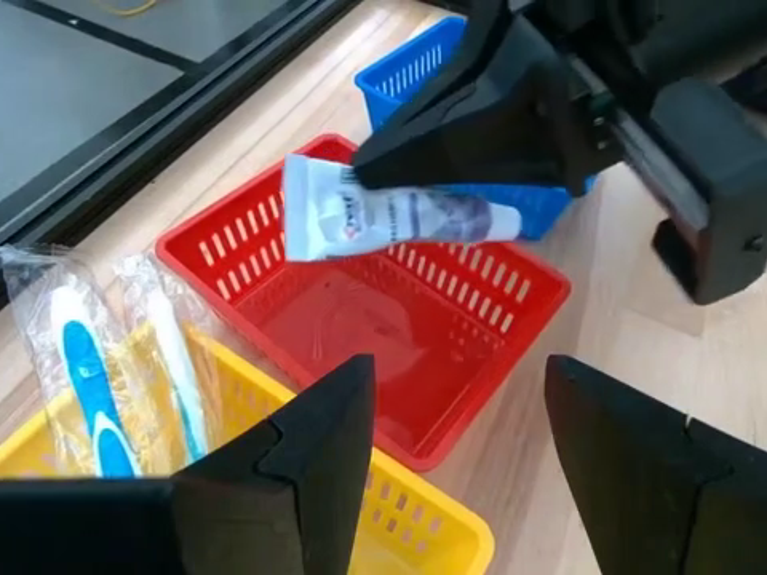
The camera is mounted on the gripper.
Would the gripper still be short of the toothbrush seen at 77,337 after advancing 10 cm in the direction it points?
No

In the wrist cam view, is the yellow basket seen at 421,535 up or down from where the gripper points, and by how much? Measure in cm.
9.5 down

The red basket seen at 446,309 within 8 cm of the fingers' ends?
No

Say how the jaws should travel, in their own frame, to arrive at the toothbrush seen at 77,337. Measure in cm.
13.0 left / 2.2 down / 6.8 forward

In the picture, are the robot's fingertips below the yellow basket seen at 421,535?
No

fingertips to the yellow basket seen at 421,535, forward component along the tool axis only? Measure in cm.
5.3

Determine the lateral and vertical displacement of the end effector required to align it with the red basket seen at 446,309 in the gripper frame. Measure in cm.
0.6 right / 5.0 down

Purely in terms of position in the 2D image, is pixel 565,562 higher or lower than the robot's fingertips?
Lower

